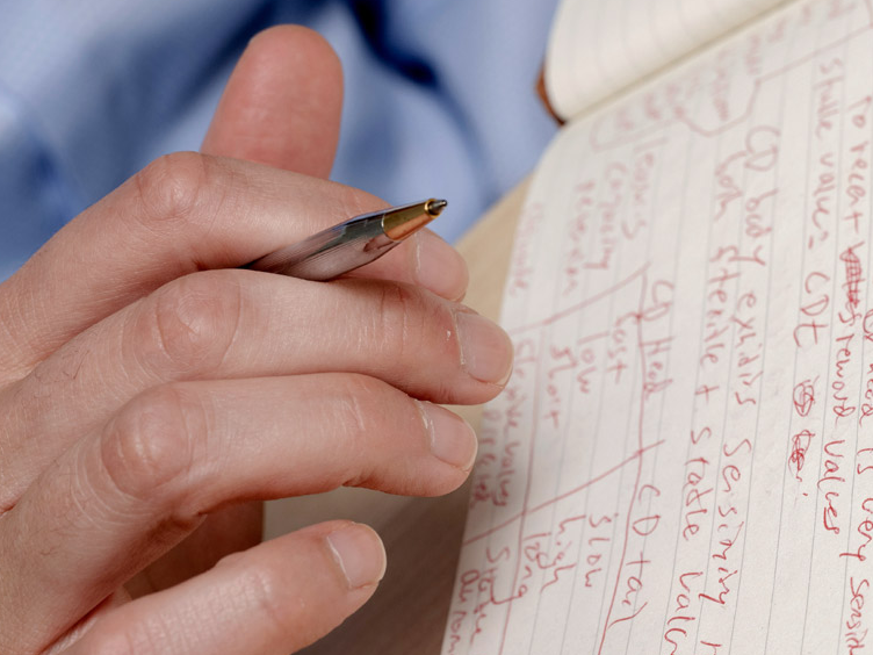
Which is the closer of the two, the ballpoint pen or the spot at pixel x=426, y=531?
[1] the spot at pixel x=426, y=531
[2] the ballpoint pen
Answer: 2
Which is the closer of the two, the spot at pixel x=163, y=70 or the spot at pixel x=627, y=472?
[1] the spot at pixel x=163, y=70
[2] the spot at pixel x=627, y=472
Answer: 2
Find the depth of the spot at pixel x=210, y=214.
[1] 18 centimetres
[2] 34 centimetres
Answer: 2
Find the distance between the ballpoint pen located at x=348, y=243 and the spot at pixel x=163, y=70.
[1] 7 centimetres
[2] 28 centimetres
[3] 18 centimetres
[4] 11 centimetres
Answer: 3
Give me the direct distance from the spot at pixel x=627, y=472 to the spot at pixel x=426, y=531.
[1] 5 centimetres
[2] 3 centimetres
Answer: 1
